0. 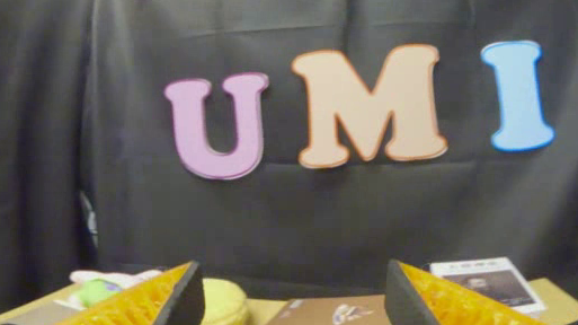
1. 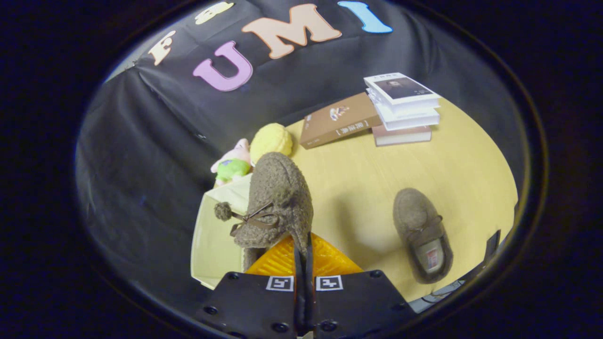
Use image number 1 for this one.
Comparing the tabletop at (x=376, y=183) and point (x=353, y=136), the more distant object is point (x=353, y=136).
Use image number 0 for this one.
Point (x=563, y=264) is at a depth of 75 centimetres.
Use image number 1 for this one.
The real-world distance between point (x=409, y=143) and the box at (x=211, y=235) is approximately 58 centimetres.
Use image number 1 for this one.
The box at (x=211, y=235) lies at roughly 32 centimetres from the camera.
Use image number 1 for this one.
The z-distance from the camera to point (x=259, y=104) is 72 centimetres.
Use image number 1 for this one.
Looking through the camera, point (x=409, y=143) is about 34 centimetres away.
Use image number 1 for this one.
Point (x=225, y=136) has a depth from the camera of 88 centimetres.
